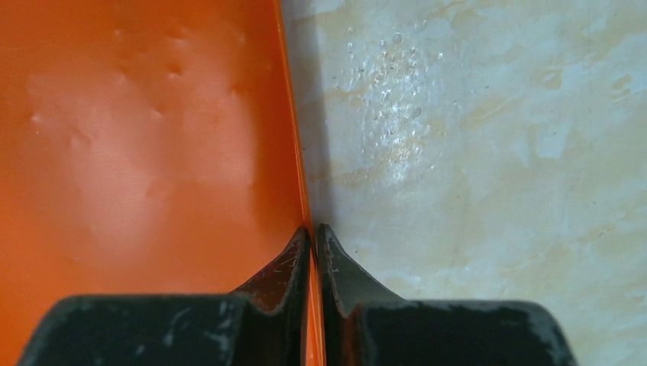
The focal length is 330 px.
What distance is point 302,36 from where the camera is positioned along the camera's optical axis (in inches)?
4.65

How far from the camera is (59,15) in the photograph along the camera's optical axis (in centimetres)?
11.2

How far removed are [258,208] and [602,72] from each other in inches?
5.76

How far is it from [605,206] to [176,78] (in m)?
0.19

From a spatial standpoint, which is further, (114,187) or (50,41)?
(114,187)

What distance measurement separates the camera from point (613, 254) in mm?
162

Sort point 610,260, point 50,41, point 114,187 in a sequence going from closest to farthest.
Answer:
1. point 50,41
2. point 114,187
3. point 610,260

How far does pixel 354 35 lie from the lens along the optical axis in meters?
0.12

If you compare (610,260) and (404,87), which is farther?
(610,260)

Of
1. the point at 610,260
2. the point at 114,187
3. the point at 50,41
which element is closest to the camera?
the point at 50,41

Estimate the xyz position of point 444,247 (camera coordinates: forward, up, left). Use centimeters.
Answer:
(15.8, -3.1, -5.8)

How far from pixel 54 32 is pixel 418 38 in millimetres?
127

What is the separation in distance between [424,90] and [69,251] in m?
0.17

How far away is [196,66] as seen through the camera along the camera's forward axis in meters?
0.12

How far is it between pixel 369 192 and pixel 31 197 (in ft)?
0.46

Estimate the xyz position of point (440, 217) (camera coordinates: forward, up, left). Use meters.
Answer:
(0.151, -0.016, -0.053)

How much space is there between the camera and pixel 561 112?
0.13m

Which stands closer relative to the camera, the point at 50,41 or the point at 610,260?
the point at 50,41

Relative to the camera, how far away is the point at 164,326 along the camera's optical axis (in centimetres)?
3.2

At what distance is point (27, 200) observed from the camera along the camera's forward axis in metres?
0.14

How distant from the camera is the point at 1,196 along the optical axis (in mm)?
135

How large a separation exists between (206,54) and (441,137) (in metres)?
0.10

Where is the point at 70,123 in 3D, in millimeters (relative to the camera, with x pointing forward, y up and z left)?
(125, 23, 97)
